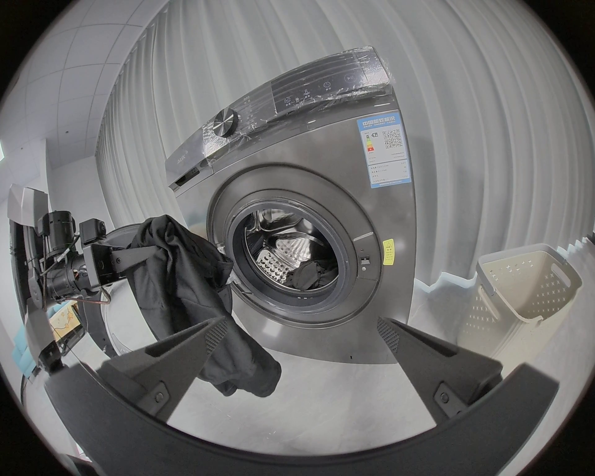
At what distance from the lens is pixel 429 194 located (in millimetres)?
527

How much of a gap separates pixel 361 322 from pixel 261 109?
515mm

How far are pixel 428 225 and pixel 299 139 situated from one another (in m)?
0.668

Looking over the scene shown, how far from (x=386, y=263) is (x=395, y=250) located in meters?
0.030

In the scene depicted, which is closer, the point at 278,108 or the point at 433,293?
the point at 278,108

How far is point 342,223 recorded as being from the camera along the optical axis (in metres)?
0.291

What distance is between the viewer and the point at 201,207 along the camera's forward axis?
38.6 cm

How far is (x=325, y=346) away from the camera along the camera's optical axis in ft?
1.527

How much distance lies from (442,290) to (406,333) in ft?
2.956

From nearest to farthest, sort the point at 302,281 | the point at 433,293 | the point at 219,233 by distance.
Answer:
the point at 219,233
the point at 302,281
the point at 433,293

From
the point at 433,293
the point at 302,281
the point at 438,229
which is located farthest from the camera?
the point at 433,293

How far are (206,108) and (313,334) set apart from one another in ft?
3.796

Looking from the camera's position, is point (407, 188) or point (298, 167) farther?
point (298, 167)

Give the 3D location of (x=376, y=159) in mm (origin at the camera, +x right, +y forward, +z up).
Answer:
(120, 217, 119)

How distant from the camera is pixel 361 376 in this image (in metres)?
0.427

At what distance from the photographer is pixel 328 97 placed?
190 mm

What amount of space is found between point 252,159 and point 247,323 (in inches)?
22.48

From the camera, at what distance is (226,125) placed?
0.251 m

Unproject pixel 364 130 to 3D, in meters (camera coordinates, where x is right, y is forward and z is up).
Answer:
(0.100, 0.204, 0.161)

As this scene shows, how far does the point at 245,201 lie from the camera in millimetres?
342

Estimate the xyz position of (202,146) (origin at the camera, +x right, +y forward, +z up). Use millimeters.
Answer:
(-216, 301, 205)

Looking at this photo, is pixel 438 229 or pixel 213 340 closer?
pixel 213 340

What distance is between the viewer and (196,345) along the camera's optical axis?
65mm
